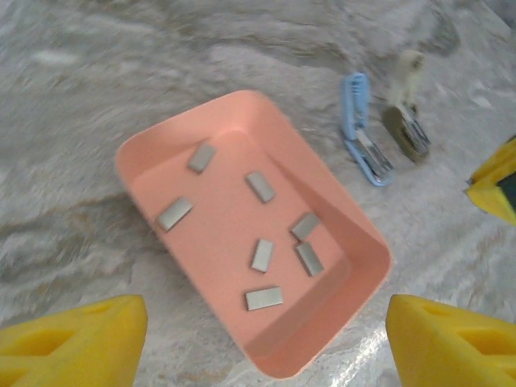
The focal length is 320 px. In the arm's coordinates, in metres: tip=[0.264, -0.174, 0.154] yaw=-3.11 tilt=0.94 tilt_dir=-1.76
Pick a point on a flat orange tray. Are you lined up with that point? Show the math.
Flat orange tray: pixel (339, 322)
Spot straight below the gripper: (207, 333)
Error right in the picture ≈ 0.082 m
Error up in the picture ≈ 0.005 m
Picture right, in the arm's axes = (cos(yaw), sin(yaw)) = (cos(-3.11), sin(-3.11)) = (-1.000, -0.032)
Picture up, in the arm's axes = (-sin(yaw), cos(yaw)) = (0.032, -1.000)
Move = error right · picture right + error up · picture up = 0.082 · (-1.000, -0.032) + 0.005 · (0.032, -1.000) = (-0.082, -0.008) m
New position = tip + move = (0.264, -0.174) + (-0.082, -0.008) = (0.182, -0.182) m
Distance to move = √((-0.082)² + (-0.008)²) = 0.082 m
Lined up (within 0.02 m)? 0.082 ≥ 0.02, so no
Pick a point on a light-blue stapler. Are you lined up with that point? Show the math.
Light-blue stapler: pixel (360, 129)
Spot straight below the gripper: (207, 333)
Error right in the picture ≈ 0.136 m
Error up in the picture ≈ 0.188 m
Picture right, in the arm's axes = (cos(yaw), sin(yaw)) = (cos(-3.11), sin(-3.11)) = (-1.000, -0.032)
Picture up, in the arm's axes = (-sin(yaw), cos(yaw)) = (0.032, -1.000)
Move = error right · picture right + error up · picture up = 0.136 · (-1.000, -0.032) + 0.188 · (0.032, -1.000) = (-0.130, -0.192) m
New position = tip + move = (0.264, -0.174) + (-0.130, -0.192) = (0.134, -0.366) m
Distance to move = √((-0.130)² + (-0.192)²) = 0.232 m
Lined up (within 0.02 m)? 0.232 ≥ 0.02, so no
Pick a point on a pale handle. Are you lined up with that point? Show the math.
Pale handle: pixel (407, 129)
Spot straight below the gripper: (207, 333)
Error right in the picture ≈ 0.194 m
Error up in the picture ≈ 0.200 m
Picture right, in the arm's axes = (cos(yaw), sin(yaw)) = (cos(-3.11), sin(-3.11)) = (-1.000, -0.032)
Picture up, in the arm's axes = (-sin(yaw), cos(yaw)) = (0.032, -1.000)
Move = error right · picture right + error up · picture up = 0.194 · (-1.000, -0.032) + 0.200 · (0.032, -1.000) = (-0.188, -0.206) m
New position = tip + move = (0.264, -0.174) + (-0.188, -0.206) = (0.076, -0.380) m
Distance to move = √((-0.188)² + (-0.206)²) = 0.279 m
Lined up (within 0.02 m)? 0.279 ≥ 0.02, so no
